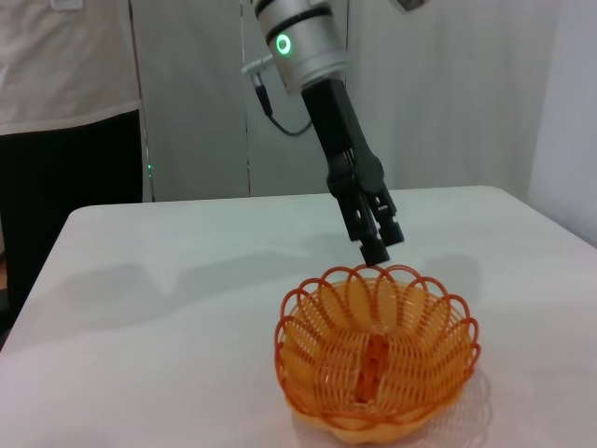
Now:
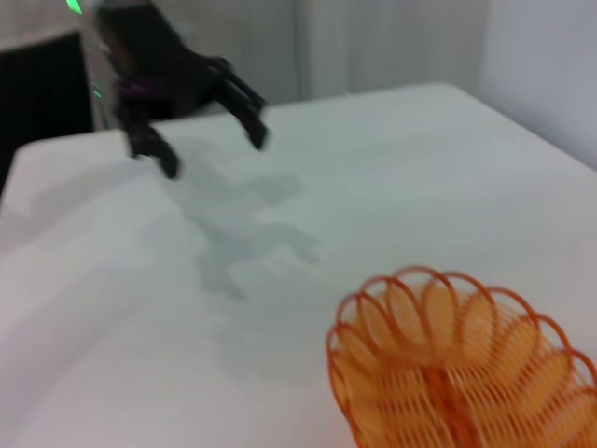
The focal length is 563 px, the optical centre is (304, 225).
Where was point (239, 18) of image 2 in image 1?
[293, 117]
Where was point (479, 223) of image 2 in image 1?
[531, 327]
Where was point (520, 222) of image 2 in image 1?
[575, 331]
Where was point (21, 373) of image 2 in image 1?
[37, 429]
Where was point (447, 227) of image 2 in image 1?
[495, 327]
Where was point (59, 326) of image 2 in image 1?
[82, 384]
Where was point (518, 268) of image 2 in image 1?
[573, 379]
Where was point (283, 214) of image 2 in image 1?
hidden
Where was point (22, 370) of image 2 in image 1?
[38, 425]
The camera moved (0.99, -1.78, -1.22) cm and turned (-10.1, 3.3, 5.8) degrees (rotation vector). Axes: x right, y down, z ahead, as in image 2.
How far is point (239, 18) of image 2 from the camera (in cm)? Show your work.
In image 1: (293, 117)
Lens distortion: small
With the camera's turn undone = (293, 117) rotated by (10.1, -3.3, -5.8) degrees = (242, 12)
Parallax in y = 12 - 18 = -6 px, too small to triangulate
Estimated depth ~ 175.5 cm
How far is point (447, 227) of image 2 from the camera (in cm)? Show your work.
In image 1: (495, 327)
Lens distortion: small
With the camera's turn undone = (495, 327) rotated by (10.1, -3.3, -5.8) degrees = (461, 208)
Parallax in y = 208 - 227 = -19 px
Pixels from centre = 208 - 225 = -17 px
Depth = (focal length * move down - pixels from centre * move ahead) / parallax = (563 * (-1.78) - (-17) * (-1.22)) / (-19) = (-1002.14 - 20.74) / (-19) = -1022.88 / (-19) = 53.8 cm
